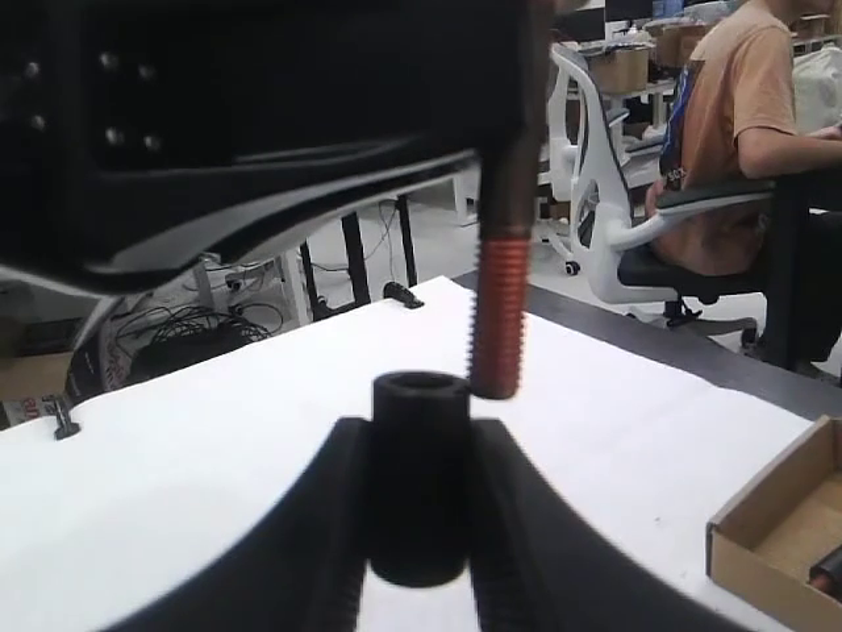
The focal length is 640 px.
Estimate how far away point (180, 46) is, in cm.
10.1
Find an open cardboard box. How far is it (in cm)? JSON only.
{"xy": [788, 526], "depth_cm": 41.3}
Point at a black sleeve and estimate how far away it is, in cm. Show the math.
Pixel: (421, 491)
Endpoints: (417, 371), (417, 587)
Apparent size = 587 − 371 = 216 px
True size ≈ 3.6 cm
Depth = focal length × true size / apparent size = 640 × 3.6 / 216 = 10.7 cm
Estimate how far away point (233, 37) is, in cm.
10.0
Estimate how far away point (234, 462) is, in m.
0.546
